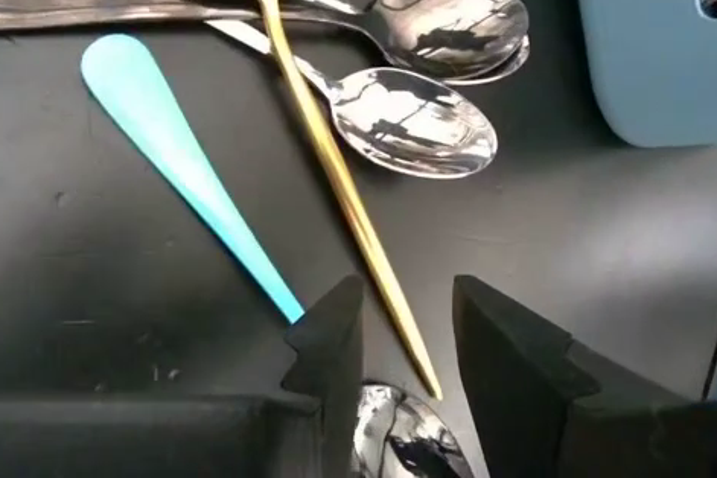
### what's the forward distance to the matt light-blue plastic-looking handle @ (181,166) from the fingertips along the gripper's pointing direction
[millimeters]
22

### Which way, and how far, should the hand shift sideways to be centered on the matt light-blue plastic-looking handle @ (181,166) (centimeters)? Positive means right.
-5.5

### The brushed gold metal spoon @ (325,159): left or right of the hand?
left

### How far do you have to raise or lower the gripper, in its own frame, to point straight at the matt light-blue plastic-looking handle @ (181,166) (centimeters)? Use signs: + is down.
-2.4

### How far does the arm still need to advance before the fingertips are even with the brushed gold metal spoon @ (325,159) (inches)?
1.5

